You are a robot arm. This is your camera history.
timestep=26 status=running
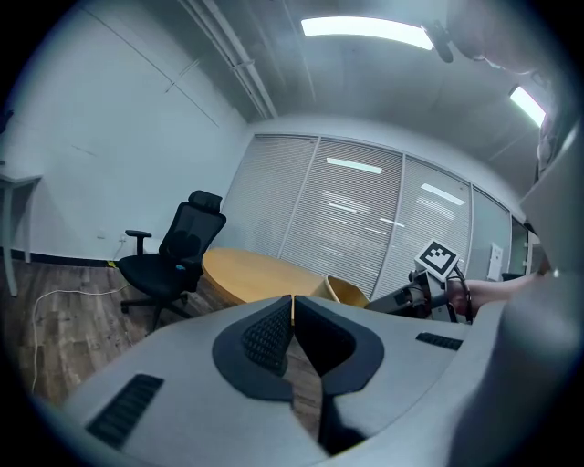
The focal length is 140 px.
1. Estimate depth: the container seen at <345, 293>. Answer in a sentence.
It's roughly 0.25 meters from the lens.
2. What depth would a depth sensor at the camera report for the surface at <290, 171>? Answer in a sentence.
I'd say 1.84 meters.
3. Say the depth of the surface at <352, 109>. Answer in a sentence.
It's about 1.72 meters away.
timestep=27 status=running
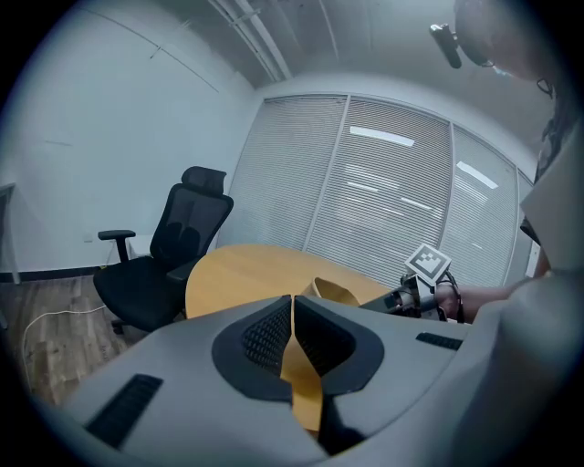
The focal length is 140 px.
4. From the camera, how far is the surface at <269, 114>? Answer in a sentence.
I'd say 1.54 meters.
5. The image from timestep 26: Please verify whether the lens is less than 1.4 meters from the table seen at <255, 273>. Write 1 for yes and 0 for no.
1
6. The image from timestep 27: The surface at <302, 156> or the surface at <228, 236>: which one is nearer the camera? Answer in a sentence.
Pretty sure it's the surface at <302, 156>.
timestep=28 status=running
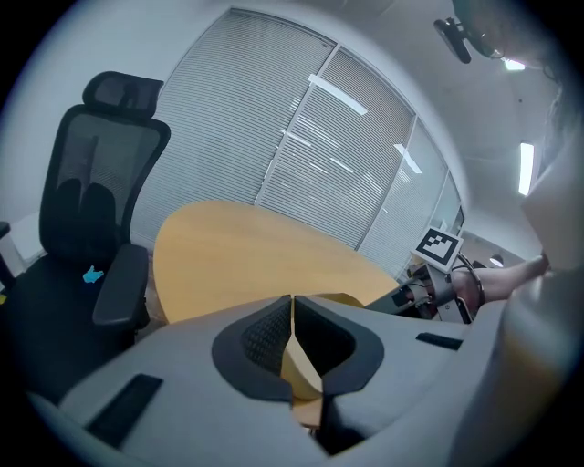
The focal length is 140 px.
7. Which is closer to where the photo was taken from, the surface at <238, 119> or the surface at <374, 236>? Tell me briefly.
Should be the surface at <238, 119>.
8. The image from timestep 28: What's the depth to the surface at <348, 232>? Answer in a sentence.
It's roughly 1.38 meters from the lens.
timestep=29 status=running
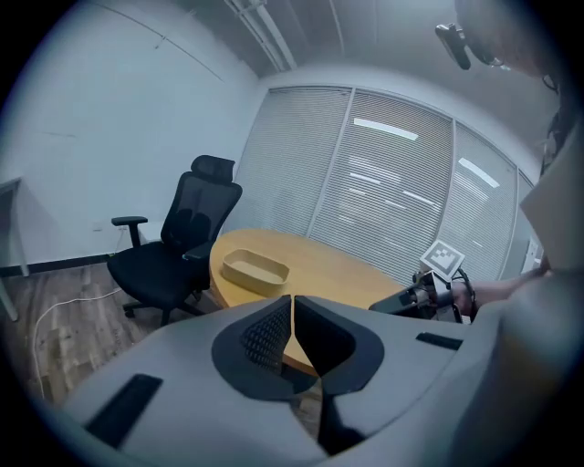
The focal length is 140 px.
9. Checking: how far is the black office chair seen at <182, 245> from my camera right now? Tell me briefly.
Roughly 0.87 meters from the viewpoint.
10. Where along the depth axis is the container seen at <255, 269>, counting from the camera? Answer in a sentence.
It's about 0.42 meters away.
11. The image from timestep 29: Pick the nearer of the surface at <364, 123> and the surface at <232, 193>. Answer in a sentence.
The surface at <232, 193> is closest.
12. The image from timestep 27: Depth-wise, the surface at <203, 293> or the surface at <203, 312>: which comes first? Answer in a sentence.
The surface at <203, 312> is nearer the lens.
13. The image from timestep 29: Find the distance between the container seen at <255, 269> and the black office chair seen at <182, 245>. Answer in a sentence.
I'd say 0.85 meters.
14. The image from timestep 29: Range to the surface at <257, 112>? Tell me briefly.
Looks like 1.61 meters.
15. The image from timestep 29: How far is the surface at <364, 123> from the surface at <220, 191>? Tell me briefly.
About 1.53 meters.
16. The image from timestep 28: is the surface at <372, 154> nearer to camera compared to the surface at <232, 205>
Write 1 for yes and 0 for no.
0
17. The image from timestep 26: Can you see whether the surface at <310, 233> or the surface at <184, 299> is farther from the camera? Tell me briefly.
the surface at <310, 233>
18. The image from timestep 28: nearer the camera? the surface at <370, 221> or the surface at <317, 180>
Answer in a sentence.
I'd say the surface at <317, 180>.
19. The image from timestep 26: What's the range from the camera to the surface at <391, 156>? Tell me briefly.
Looks like 1.48 meters.
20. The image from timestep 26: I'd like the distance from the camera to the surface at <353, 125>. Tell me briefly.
Somewhere near 1.68 meters.
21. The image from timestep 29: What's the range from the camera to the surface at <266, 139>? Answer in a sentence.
The camera is 1.55 meters from the surface at <266, 139>.
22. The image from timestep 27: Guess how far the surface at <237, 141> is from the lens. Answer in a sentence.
That's 1.62 meters.
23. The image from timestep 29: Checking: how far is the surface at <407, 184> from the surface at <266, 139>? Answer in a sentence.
I get 1.67 meters.
